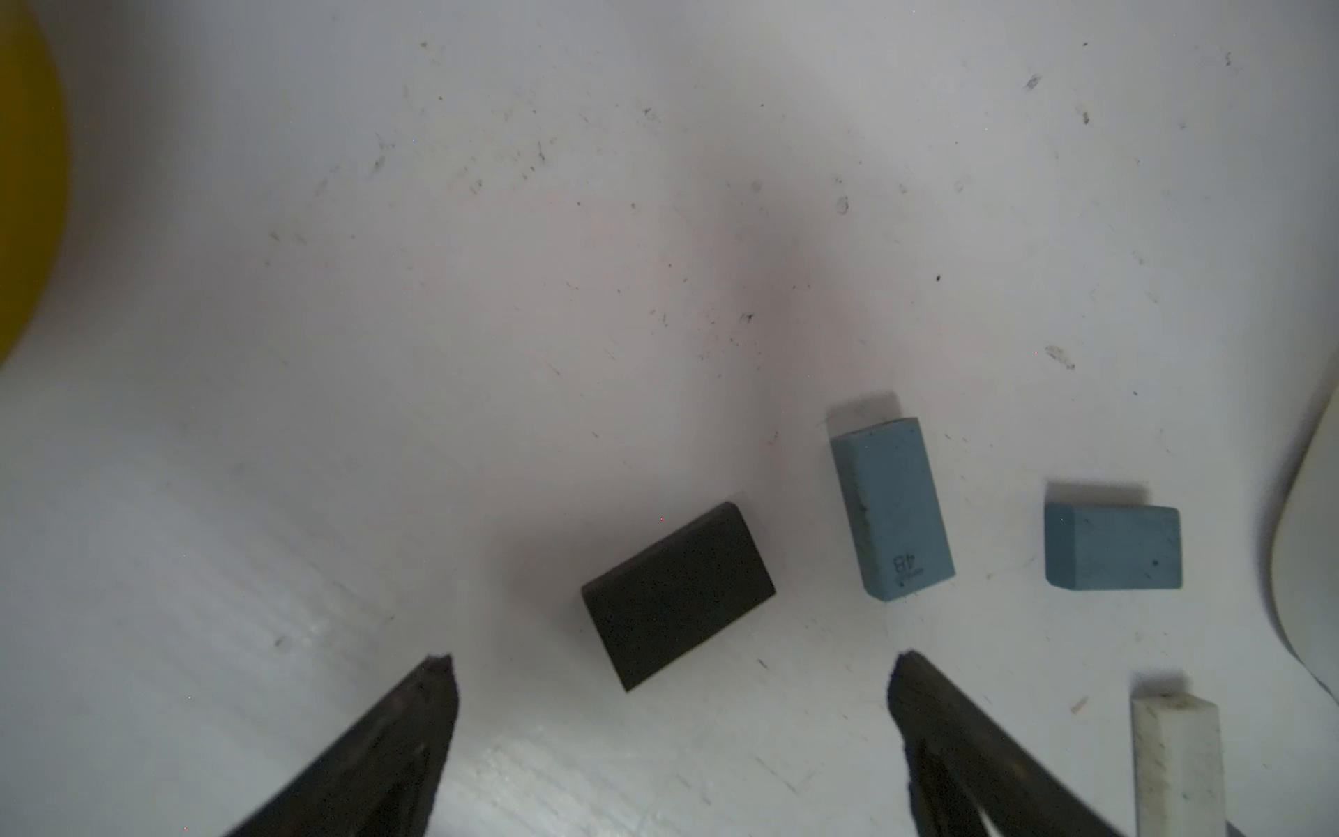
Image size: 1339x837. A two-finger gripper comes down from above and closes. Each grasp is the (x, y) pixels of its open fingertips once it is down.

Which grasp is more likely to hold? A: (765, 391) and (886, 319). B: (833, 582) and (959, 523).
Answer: B

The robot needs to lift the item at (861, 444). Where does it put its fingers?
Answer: [[817, 529], [950, 483]]

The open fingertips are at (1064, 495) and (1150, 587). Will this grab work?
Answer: No

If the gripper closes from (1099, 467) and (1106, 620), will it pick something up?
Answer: Yes

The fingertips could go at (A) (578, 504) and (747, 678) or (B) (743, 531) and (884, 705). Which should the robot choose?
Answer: A

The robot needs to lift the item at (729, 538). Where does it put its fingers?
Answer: [[637, 499], [716, 673]]

